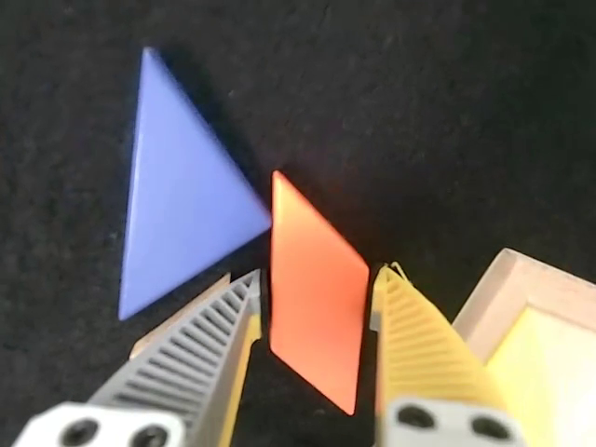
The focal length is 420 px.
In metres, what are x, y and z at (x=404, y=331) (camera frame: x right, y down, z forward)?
(0.027, 0.026, 0.097)

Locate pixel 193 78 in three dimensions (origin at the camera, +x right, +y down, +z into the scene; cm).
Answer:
(-2.1, -3.1, 9.3)

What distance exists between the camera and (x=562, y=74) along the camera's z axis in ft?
0.311

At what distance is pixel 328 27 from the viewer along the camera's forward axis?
90 millimetres

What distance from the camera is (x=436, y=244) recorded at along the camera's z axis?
4.25 inches

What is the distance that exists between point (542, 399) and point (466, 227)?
0.062m

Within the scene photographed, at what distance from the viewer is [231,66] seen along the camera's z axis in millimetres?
92

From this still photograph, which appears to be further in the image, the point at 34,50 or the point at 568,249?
the point at 568,249

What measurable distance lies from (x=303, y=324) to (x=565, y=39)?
91mm

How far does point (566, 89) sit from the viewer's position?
9.6cm

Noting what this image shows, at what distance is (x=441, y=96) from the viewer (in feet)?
0.313

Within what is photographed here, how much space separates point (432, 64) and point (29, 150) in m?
0.092

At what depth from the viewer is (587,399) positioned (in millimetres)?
126

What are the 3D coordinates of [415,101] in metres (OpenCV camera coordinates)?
(0.029, -0.026, 0.096)

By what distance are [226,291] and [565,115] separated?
3.56 inches

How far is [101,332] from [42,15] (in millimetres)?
77

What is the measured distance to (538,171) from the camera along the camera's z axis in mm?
102

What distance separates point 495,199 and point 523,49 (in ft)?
0.112

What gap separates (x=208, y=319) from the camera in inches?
3.99
